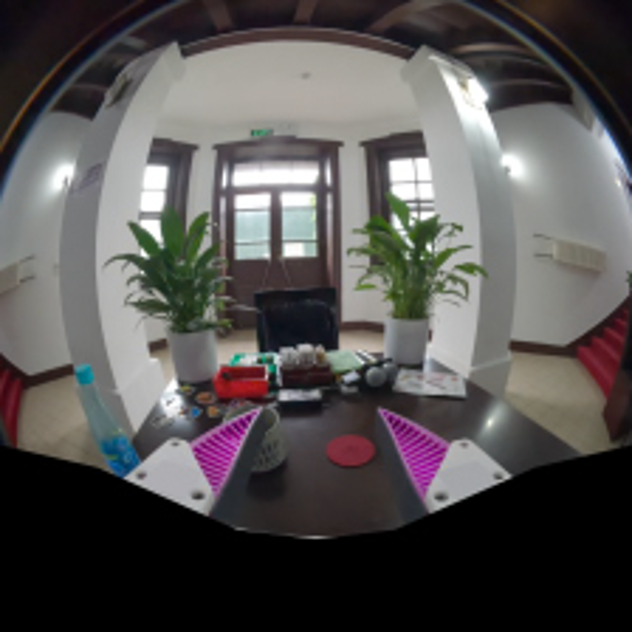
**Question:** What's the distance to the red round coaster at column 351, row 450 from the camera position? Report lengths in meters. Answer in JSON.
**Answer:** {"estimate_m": 0.407}

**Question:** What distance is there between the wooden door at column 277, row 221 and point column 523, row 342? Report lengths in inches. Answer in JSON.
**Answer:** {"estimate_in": 161.6}

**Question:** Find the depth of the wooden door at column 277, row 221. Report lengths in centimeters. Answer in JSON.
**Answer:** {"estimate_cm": 373.8}

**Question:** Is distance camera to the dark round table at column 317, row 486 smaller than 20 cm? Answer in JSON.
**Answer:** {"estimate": false}

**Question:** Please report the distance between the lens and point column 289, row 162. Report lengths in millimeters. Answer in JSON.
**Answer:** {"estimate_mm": 3526}

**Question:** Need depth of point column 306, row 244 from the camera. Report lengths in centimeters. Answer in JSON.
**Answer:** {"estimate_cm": 388.7}

